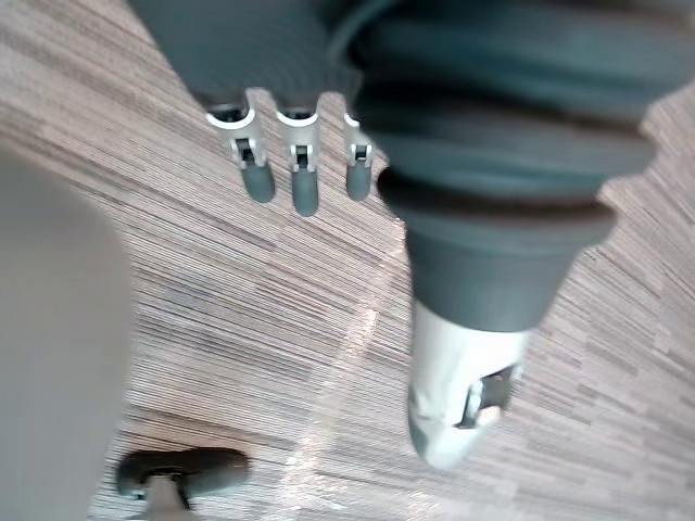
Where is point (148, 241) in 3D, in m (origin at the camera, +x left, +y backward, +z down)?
(0.301, -0.479, -0.042)

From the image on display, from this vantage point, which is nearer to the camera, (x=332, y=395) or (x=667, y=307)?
(x=332, y=395)

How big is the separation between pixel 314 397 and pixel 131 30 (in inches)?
25.22

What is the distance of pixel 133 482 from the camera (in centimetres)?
46.6

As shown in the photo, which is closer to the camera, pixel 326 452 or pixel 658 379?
pixel 326 452

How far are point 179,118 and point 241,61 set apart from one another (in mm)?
530

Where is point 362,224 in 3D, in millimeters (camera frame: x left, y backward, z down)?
(-15, -639, -91)

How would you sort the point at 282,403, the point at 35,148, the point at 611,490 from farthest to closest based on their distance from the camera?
the point at 611,490 > the point at 282,403 > the point at 35,148

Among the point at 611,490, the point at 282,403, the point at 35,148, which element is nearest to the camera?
the point at 35,148

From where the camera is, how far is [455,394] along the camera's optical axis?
6.9cm

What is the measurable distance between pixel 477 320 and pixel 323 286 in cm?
54.8

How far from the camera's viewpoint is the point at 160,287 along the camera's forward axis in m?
0.486

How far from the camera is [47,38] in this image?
0.426m

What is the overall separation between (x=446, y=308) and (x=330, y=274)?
550 millimetres

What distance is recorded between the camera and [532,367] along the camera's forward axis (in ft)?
2.835

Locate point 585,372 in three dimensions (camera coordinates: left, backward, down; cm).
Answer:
(-69.8, -98.1, 30.8)

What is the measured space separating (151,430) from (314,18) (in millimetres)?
585

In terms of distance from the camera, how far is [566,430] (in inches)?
36.37

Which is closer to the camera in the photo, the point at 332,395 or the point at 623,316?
the point at 332,395

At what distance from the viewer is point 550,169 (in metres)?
0.048

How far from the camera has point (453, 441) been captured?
0.254 ft

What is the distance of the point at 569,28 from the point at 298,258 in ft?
1.824

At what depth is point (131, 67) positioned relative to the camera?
1.543 feet
